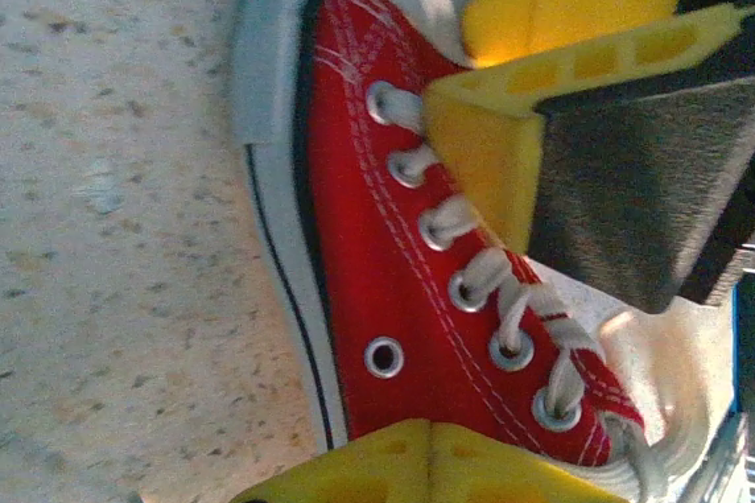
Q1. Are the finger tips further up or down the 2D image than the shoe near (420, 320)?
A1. down

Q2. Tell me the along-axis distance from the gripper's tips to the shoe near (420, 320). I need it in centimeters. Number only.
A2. 2.5

